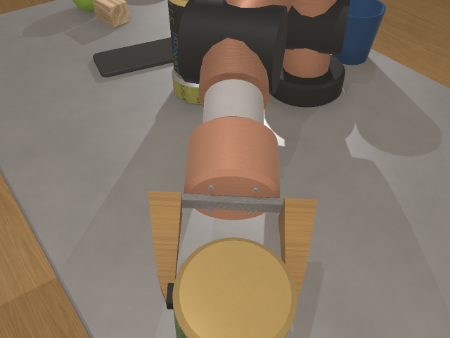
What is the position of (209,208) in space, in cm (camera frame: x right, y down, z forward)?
(-1.3, 3.2, 37.7)

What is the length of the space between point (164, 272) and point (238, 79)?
181 millimetres

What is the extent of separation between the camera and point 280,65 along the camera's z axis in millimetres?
487

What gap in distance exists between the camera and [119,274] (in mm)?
455

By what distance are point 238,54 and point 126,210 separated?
21.1cm

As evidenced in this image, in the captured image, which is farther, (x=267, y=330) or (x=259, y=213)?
(x=259, y=213)

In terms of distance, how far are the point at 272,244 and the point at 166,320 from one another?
130 mm

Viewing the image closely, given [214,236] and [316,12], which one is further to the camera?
[316,12]

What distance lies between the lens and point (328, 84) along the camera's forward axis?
637mm

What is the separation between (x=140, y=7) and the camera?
35.68 inches

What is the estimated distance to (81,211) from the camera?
1.693 ft

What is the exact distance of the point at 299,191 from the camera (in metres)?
0.54

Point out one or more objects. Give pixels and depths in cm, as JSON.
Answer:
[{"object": "block", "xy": [112, 12], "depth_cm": 82.4}]

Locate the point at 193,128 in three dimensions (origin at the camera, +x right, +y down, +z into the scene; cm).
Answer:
(-4.1, -5.3, 62.4)

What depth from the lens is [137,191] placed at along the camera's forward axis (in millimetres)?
538

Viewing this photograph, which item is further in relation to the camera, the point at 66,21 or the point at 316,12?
the point at 66,21

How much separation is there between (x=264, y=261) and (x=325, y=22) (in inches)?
15.28

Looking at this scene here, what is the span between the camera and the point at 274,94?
26.17 inches
